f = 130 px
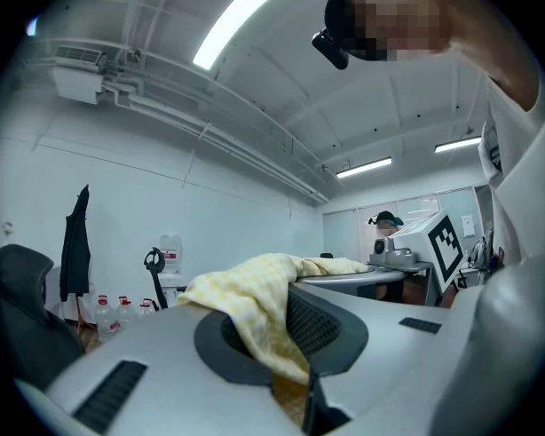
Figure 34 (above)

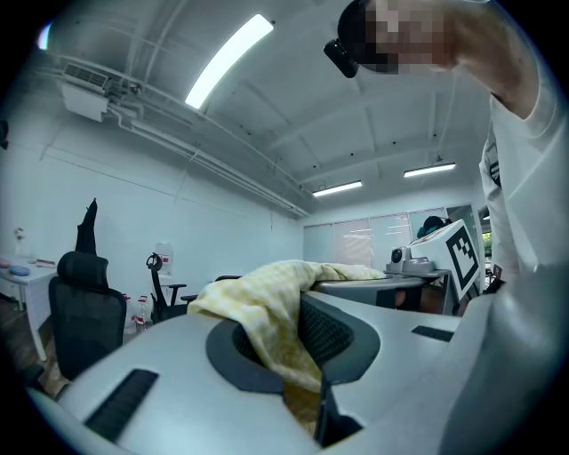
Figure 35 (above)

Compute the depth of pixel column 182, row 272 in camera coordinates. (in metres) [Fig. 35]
1.82 meters.
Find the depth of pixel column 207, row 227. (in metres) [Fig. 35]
2.27 meters.
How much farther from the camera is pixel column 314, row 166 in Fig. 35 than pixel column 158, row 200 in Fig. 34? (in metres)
2.04 meters.
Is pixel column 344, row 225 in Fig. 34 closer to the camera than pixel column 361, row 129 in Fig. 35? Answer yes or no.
No.
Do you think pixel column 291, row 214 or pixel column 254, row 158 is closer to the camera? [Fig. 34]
Pixel column 254, row 158.
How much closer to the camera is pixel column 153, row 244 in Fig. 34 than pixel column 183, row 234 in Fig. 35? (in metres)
0.60 meters.
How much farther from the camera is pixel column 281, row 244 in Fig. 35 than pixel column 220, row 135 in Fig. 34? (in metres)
2.35 meters.
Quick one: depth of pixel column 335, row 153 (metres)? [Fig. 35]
2.96 meters.
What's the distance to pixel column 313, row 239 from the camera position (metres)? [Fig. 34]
3.96 meters.
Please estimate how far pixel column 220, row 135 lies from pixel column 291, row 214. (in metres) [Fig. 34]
2.36 meters.
